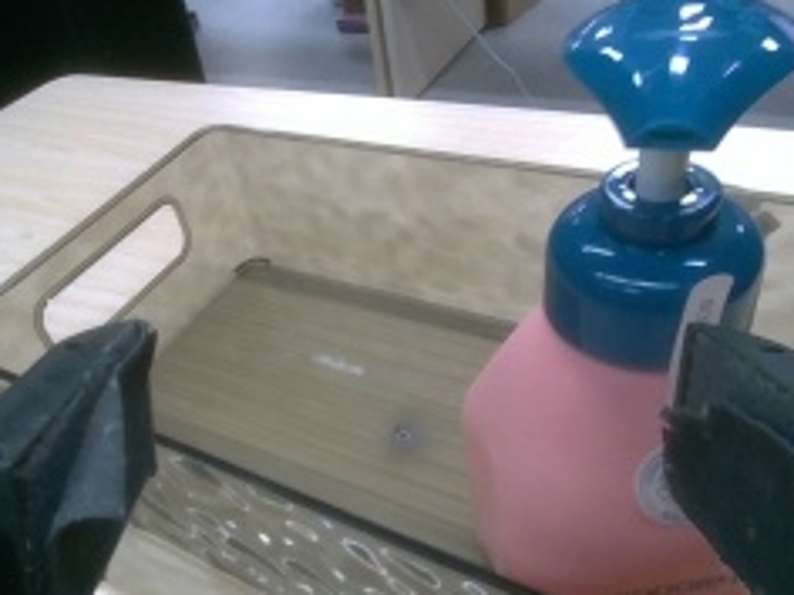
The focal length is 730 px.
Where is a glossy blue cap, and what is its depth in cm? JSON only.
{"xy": [681, 52], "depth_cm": 9.2}
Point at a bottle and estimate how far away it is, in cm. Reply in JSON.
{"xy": [587, 536], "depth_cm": 14.4}
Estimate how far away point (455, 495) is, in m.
0.26
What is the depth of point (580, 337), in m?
0.14
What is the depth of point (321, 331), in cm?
33.1
